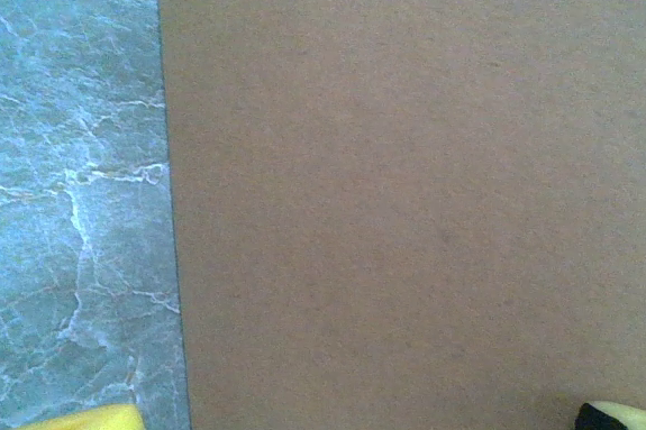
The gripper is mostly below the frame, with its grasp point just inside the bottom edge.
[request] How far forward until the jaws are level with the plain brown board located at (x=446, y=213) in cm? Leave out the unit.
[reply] 3.0
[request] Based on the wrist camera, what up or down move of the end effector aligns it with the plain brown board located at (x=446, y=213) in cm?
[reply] 3.7 up
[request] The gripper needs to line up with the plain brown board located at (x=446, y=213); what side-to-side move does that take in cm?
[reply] 2.0 to the right
